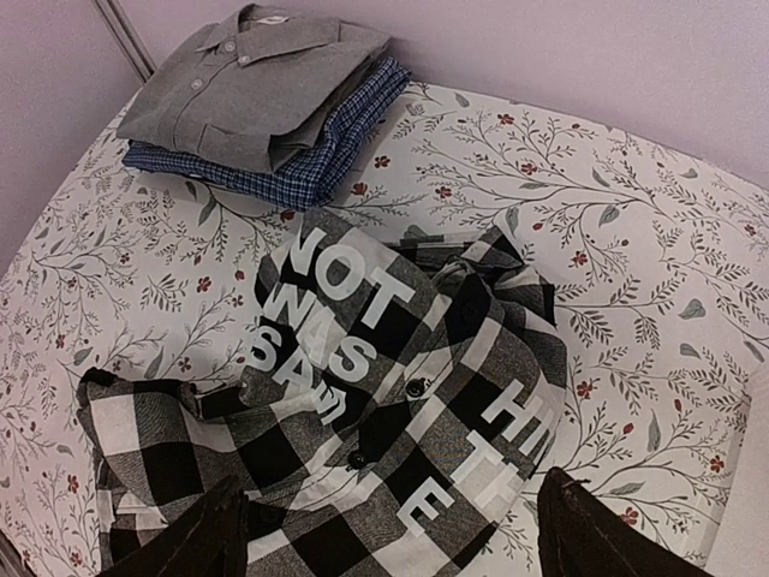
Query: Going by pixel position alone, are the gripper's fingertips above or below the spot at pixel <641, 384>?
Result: Below
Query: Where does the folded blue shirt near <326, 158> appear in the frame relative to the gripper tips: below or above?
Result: Above
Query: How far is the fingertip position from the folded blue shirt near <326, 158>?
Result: Approx. 11.3in
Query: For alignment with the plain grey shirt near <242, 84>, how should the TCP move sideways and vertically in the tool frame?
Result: Left by 5.3in, up by 4.5in
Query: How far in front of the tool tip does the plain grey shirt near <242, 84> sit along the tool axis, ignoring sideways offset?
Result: Approx. 12.6in
